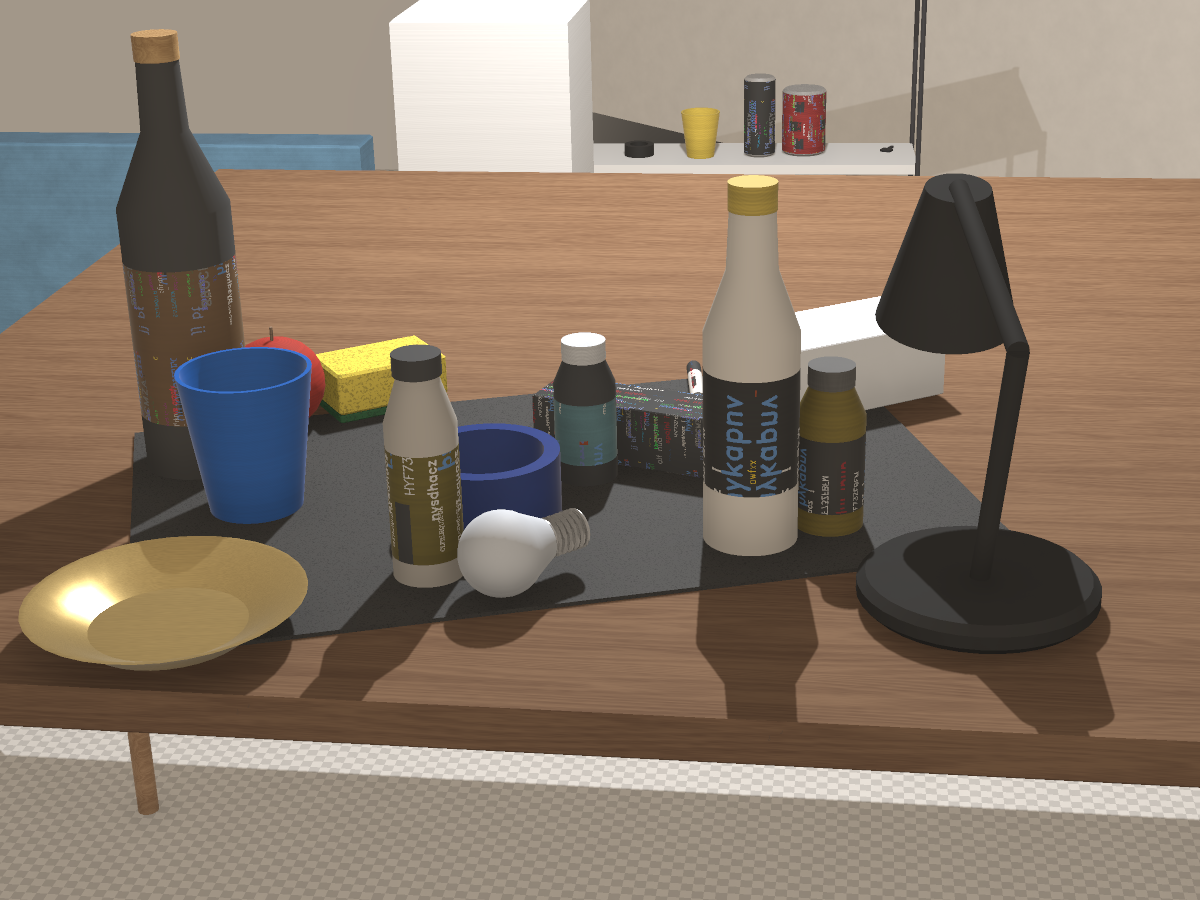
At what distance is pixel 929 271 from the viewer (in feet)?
3.670

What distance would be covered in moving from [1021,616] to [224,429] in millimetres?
509

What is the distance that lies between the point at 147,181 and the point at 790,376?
1.460ft

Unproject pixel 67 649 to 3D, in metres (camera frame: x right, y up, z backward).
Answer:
(-0.297, -0.111, -1.038)

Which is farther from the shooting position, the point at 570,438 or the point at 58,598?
the point at 570,438

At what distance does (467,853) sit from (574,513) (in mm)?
1375

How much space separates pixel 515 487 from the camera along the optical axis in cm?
116.8

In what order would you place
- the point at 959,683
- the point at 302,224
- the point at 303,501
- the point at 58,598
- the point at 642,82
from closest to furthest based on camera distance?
the point at 959,683, the point at 58,598, the point at 303,501, the point at 302,224, the point at 642,82

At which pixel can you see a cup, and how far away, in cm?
(249, 429), 119.0 cm

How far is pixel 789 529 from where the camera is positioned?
3.828ft

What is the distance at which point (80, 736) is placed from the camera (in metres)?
2.708

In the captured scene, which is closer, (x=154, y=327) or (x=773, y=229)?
(x=773, y=229)

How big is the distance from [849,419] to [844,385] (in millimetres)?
22

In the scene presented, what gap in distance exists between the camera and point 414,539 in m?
1.120

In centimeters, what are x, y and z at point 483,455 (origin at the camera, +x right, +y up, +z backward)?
(-7.8, -0.4, -124.7)

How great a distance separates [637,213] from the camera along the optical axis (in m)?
1.927

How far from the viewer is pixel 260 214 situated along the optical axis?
77.12 inches

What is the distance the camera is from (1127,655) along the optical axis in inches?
40.91
